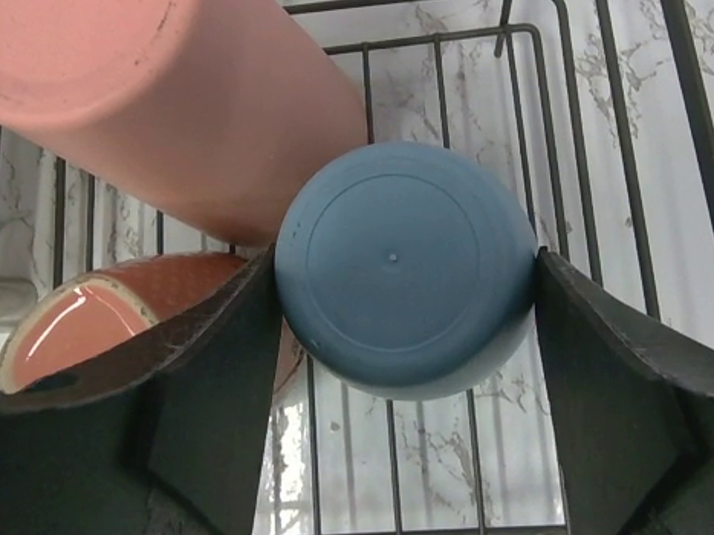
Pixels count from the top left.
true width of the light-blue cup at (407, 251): 5.6 centimetres
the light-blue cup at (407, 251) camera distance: 12.8 centimetres
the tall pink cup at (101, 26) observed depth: 11.8 centimetres
